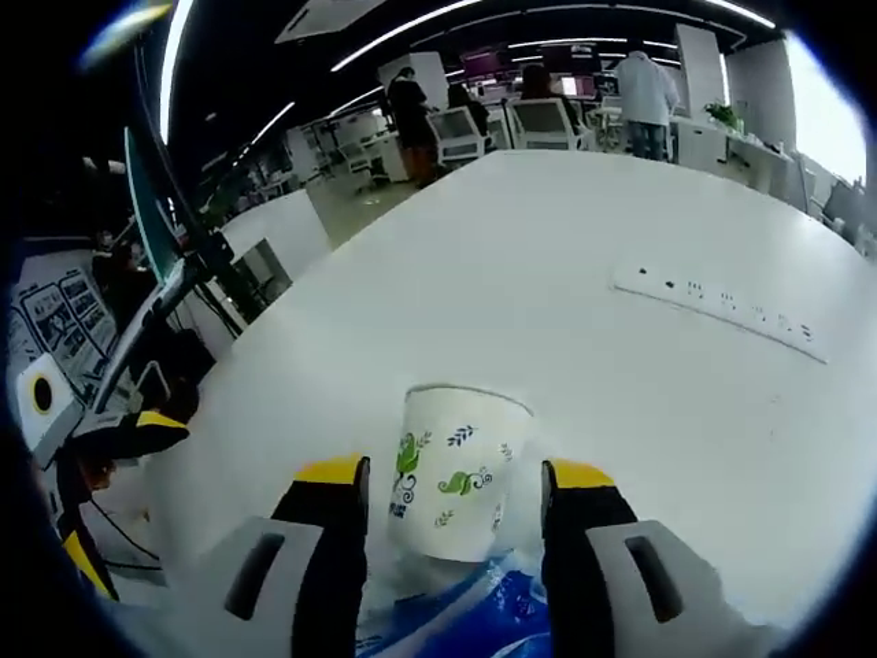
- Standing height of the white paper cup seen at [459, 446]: 6.6 cm
